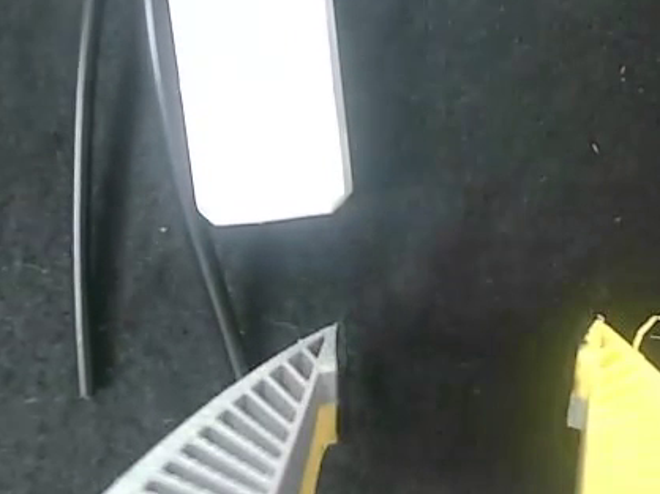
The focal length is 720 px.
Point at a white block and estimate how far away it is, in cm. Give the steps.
Position in the image: (255, 54)
Edges: (176, 55), (336, 36)
Apparent size = sqrt((336 - 176)^2 + (55 - 36)^2) = 161 px
Real size: about 2.2 cm
Distance from the camera = focal length * real size / apparent size = 720 * 2.2 / 161 = 9.8 cm
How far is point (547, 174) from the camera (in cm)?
13.0
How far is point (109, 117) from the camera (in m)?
0.13
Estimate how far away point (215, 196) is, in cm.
10.2
